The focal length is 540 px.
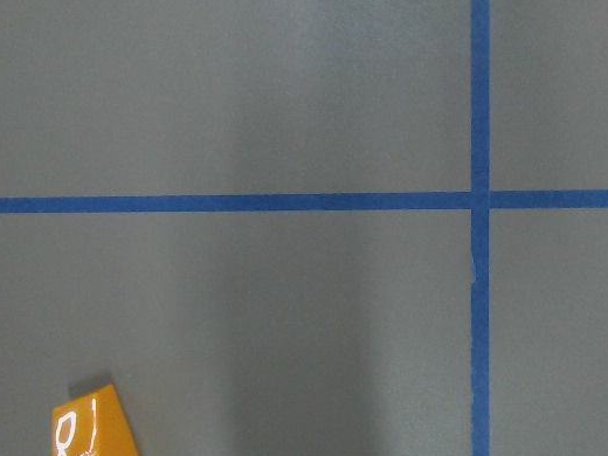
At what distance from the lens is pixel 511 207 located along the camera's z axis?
300 mm

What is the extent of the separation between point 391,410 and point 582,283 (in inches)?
5.04

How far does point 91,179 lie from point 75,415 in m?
0.141

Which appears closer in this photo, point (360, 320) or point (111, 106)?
point (360, 320)

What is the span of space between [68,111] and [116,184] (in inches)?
2.19

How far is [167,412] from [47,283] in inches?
4.37

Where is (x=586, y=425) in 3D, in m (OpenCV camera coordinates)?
(0.155, 0.108, 0.296)

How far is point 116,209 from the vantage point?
1.099ft

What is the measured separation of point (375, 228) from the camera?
0.311m

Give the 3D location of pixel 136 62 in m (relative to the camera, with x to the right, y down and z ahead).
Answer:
(-0.103, -0.101, 0.331)

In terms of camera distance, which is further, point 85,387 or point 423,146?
point 85,387

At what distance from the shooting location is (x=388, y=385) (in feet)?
1.022

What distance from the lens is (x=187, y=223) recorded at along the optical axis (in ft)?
1.077

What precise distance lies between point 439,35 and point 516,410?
0.215 meters

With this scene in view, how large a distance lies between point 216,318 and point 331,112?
14.0 cm

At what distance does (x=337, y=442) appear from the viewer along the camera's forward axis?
317 millimetres

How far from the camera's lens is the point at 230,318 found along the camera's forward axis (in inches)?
12.80

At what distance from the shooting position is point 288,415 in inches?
12.63

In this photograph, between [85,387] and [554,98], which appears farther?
[85,387]

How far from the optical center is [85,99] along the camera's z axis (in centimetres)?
33.7

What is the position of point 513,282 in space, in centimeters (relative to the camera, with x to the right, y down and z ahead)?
(11.7, 3.0, 30.0)
